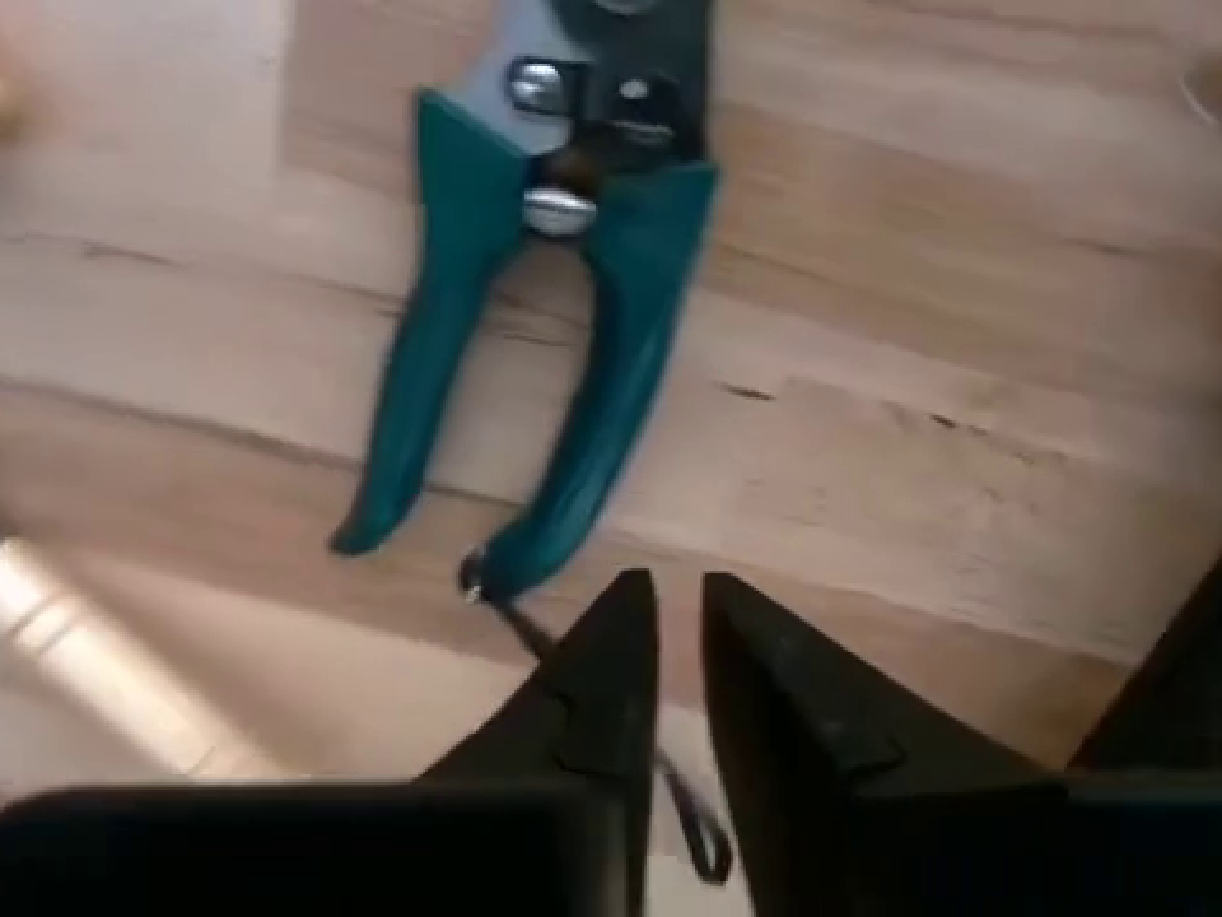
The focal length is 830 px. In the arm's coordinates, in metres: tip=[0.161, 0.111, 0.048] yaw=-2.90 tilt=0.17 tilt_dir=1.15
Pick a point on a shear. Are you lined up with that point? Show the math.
Shear: pixel (558, 143)
Spot straight below the gripper: (699, 391)
Error right in the image ≈ -0.026 m
Error up in the image ≈ 0.050 m
Image right, in the arm's axes = (cos(yaw), sin(yaw)) = (cos(-2.90), sin(-2.90)) = (-0.971, -0.239)
Image up, in the arm's axes = (-sin(yaw), cos(yaw)) = (0.239, -0.971)
Move = error right * image right + error up * image up = -0.026 * (-0.971, -0.239) + 0.050 * (0.239, -0.971) = (0.037, -0.042) m
Target = tip + move = (0.161, 0.111) + (0.037, -0.042) = (0.198, 0.069) m
Length of the move = sqrt(0.037^2 + (-0.042)^2) = 0.056 m
Lined up (within 0.02 m)? 0.056 >= 0.02, so no
